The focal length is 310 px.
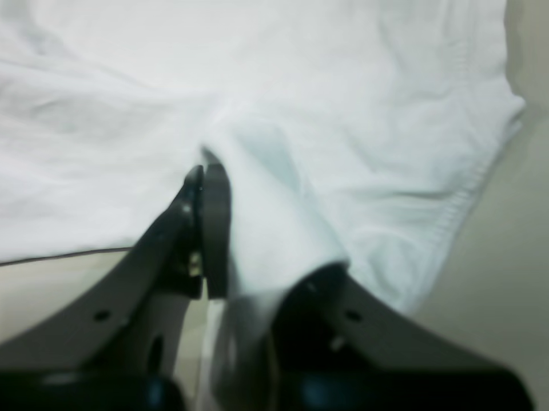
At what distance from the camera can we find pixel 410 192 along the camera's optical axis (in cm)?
20.5

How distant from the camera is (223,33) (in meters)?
0.224

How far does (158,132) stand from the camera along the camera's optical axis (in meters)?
0.216

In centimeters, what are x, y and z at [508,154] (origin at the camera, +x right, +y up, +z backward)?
(14.7, 3.2, -21.1)

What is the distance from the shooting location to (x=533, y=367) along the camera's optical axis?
0.199m

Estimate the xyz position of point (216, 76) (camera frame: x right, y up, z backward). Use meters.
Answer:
(-0.042, 0.093, -0.222)

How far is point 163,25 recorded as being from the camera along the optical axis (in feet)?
0.736

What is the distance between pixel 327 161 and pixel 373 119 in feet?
0.141

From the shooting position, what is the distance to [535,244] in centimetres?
20.5

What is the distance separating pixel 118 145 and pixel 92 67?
0.212 feet

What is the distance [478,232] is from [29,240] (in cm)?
30.3

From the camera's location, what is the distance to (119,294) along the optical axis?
2.49 inches

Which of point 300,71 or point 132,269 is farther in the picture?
point 300,71

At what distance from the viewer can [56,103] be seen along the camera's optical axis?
21.1 centimetres

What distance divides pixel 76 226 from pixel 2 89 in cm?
11.6

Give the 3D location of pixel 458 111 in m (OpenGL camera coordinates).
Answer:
(0.119, 0.061, -0.214)

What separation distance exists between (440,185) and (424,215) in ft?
0.067

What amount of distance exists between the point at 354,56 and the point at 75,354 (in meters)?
0.232

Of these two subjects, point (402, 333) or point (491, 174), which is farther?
point (491, 174)

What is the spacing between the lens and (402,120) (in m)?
0.215

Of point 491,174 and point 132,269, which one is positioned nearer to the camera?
point 132,269
